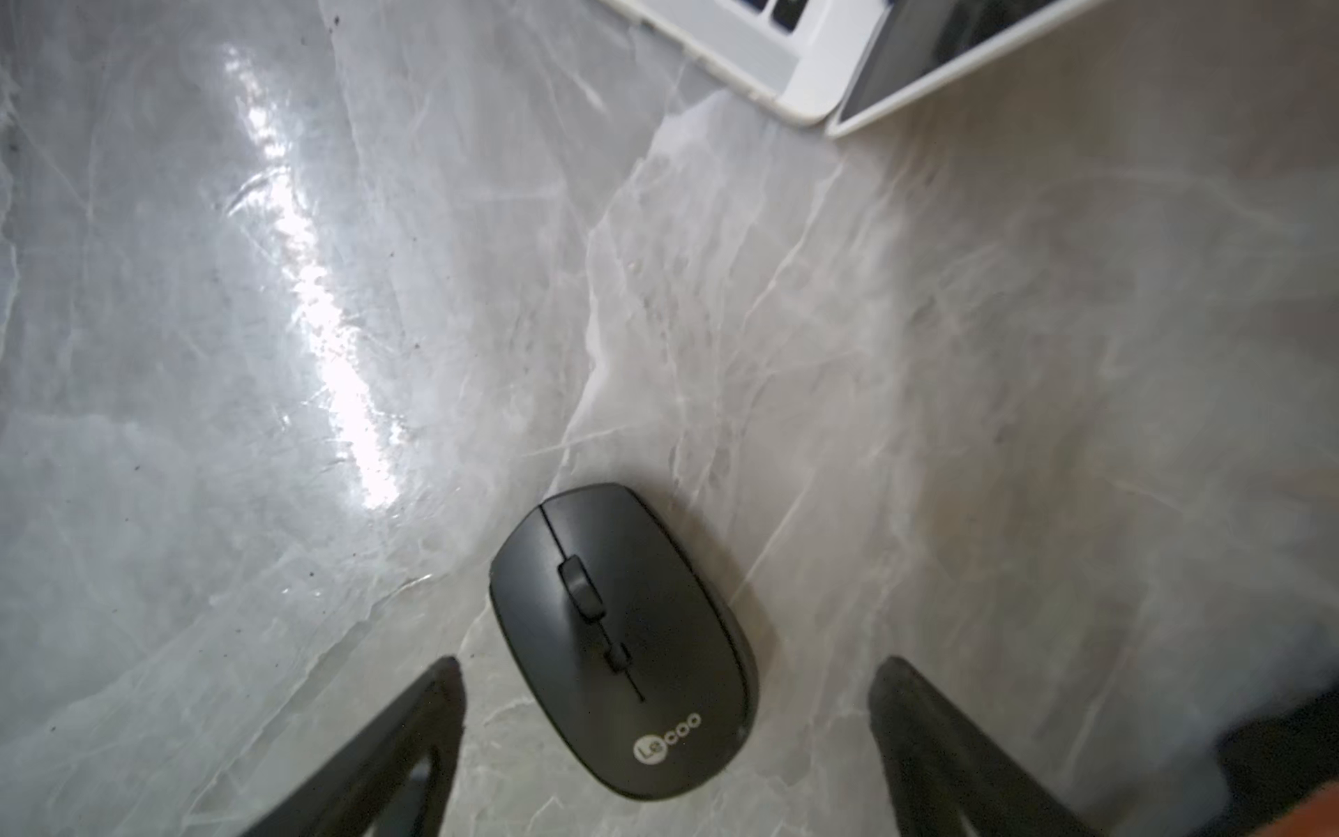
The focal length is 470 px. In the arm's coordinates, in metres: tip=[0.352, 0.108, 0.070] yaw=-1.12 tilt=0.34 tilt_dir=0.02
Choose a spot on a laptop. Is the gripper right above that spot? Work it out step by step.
Laptop: pixel (839, 62)
Spot straight below the gripper: (650, 588)
Error right in the image ~ 0.052 m
Error up in the image ~ 0.133 m
Image right, in the arm's axes = (cos(yaw), sin(yaw)) = (cos(-1.12), sin(-1.12)) = (0.436, -0.900)
Image up, in the arm's axes = (-sin(yaw), cos(yaw)) = (0.900, 0.436)
Move = error right * image right + error up * image up = 0.052 * (0.436, -0.900) + 0.133 * (0.900, 0.436) = (0.142, 0.011) m
Target = tip + move = (0.352, 0.108) + (0.142, 0.011) = (0.494, 0.119) m
Length of the move = sqrt(0.142**2 + 0.011**2) = 0.142 m
Lined up (within 0.02 m)? 0.142 >= 0.02, so no
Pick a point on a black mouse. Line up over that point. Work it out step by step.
Black mouse: pixel (625, 637)
Spot straight below the gripper: (650, 588)
Error right in the image ~ -0.007 m
Error up in the image ~ -0.013 m
Image right, in the arm's axes = (cos(yaw), sin(yaw)) = (cos(-1.12), sin(-1.12)) = (0.436, -0.900)
Image up, in the arm's axes = (-sin(yaw), cos(yaw)) = (0.900, 0.436)
Move = error right * image right + error up * image up = -0.007 * (0.436, -0.900) + (-0.013) * (0.900, 0.436) = (-0.015, 0.001) m
Target = tip + move = (0.352, 0.108) + (-0.015, 0.001) = (0.337, 0.109) m
Length of the move = sqrt((-0.015)**2 + 0.001**2) = 0.015 m
Already lined up (within 0.02 m)? 0.015 < 0.02, so yes
